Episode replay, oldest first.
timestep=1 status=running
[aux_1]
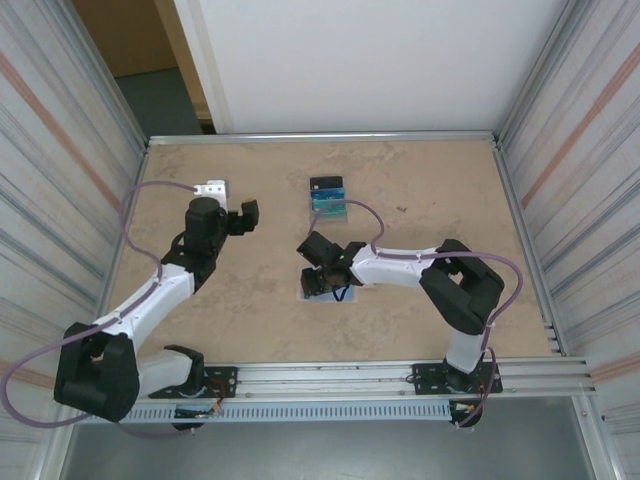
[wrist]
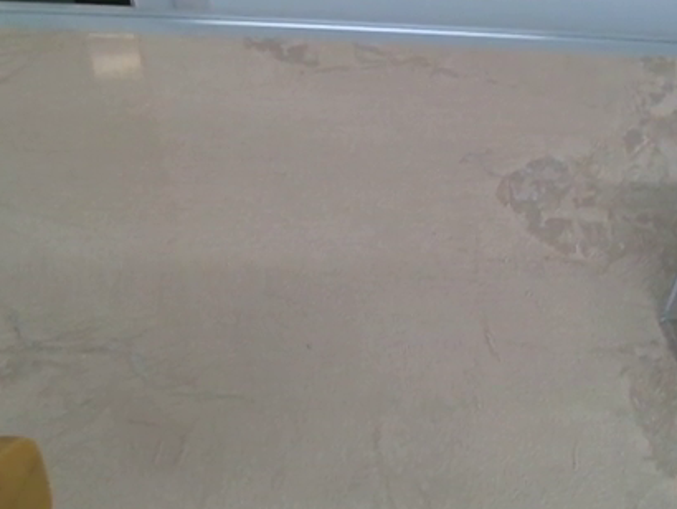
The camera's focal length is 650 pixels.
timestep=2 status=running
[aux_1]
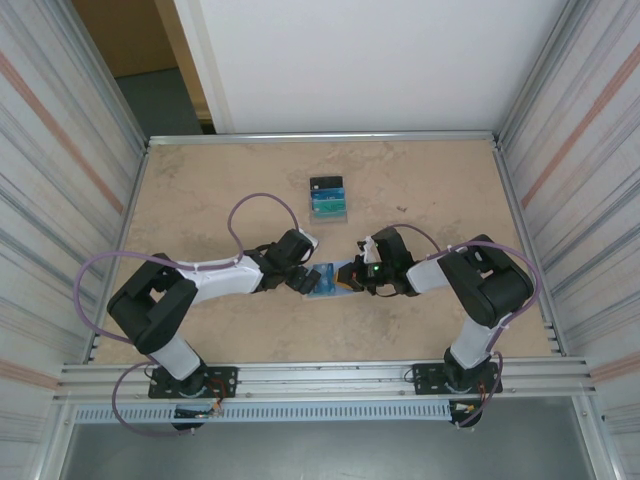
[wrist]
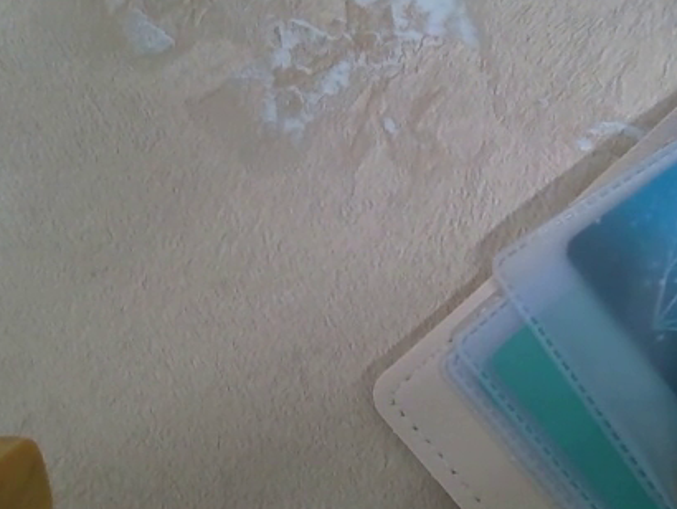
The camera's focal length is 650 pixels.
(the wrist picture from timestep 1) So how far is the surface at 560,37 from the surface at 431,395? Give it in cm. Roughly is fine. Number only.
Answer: 32
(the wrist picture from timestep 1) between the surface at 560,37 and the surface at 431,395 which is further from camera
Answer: surface at 560,37
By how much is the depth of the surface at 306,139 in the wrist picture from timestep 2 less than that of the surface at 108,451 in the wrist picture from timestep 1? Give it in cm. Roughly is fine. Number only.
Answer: 16
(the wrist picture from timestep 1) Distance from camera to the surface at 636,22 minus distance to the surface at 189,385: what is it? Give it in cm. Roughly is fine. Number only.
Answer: 27
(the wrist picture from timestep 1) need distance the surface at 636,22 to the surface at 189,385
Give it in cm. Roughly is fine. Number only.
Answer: 51
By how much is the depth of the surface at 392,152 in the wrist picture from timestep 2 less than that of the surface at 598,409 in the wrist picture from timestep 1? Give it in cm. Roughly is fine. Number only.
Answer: 18
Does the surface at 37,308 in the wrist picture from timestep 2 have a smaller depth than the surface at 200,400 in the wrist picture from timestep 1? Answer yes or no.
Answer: Yes.
